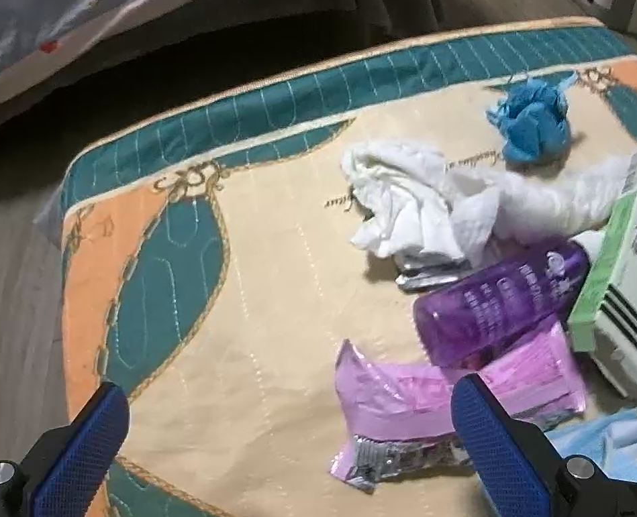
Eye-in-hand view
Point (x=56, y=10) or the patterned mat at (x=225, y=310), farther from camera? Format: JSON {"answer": "point (x=56, y=10)"}
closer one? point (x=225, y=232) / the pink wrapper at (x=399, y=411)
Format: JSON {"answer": "pink wrapper at (x=399, y=411)"}
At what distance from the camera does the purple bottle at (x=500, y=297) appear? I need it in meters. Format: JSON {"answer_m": 0.162}
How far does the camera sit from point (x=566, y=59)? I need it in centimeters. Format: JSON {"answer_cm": 27.1}
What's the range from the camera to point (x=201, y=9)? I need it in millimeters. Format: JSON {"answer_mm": 470}
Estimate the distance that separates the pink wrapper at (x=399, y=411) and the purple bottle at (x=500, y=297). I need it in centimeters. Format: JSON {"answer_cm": 6.3}
